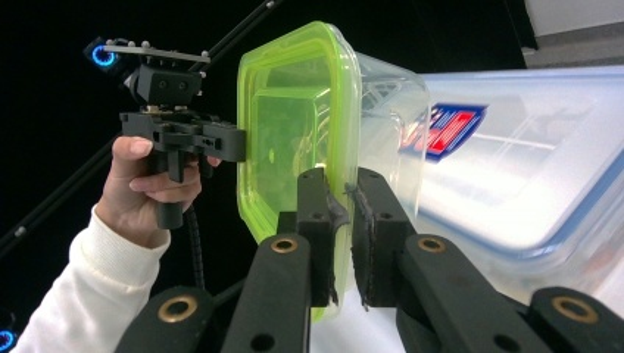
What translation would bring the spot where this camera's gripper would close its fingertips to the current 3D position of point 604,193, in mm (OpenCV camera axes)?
(111, 1, 18)

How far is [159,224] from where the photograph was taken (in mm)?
305

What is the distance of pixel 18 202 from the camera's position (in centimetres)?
95.8

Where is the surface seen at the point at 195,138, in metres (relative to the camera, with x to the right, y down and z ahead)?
(-0.088, -0.028, 0.241)

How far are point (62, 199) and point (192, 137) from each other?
1.024 metres

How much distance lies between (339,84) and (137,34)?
1091 millimetres

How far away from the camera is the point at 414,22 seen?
52.42 inches

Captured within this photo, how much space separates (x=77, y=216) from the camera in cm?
103.5

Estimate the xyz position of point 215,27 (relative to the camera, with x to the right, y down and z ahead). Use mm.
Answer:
(-312, -485, 1037)

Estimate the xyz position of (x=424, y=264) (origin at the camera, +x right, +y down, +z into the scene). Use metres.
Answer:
(0.022, 0.017, 0.063)

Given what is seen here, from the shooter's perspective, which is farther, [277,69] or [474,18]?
[474,18]

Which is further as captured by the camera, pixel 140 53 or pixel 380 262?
pixel 140 53

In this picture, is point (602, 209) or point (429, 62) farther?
point (429, 62)

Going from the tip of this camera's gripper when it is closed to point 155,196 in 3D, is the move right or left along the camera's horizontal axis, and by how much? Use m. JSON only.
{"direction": "left", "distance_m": 0.149}

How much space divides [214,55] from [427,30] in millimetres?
897

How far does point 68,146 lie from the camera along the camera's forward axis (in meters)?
0.976

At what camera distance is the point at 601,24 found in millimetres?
1399

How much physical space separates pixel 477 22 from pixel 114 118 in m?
1.321

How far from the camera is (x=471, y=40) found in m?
1.257

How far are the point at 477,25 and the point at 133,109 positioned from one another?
4.147 ft

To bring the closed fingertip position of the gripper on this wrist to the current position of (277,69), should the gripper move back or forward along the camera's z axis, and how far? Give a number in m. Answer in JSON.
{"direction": "forward", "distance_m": 0.077}

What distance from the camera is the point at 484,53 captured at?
1.257 m

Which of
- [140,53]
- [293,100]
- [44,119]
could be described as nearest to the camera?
[293,100]

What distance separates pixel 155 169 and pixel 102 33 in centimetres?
88.7

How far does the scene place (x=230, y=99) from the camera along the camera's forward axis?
110.5 centimetres

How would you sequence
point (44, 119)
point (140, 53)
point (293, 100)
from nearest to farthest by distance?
1. point (293, 100)
2. point (140, 53)
3. point (44, 119)

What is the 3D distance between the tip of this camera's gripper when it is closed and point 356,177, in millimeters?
12
